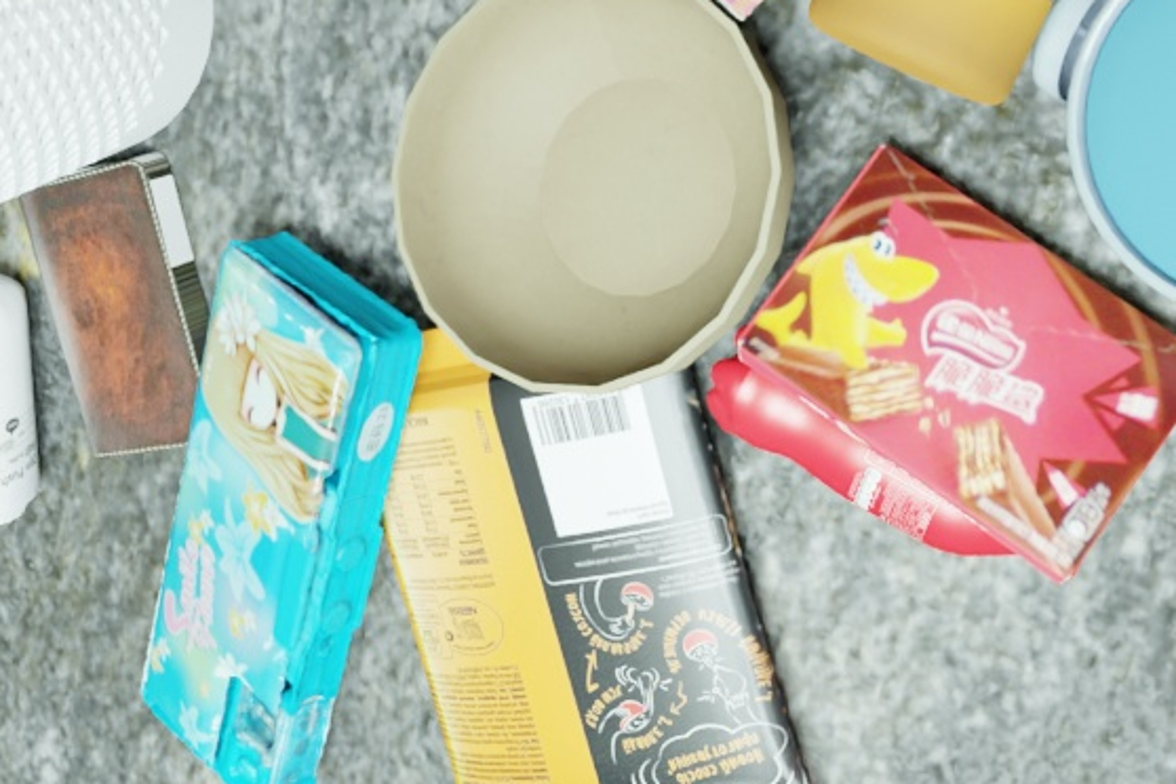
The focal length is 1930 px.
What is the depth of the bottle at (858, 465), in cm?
67.6
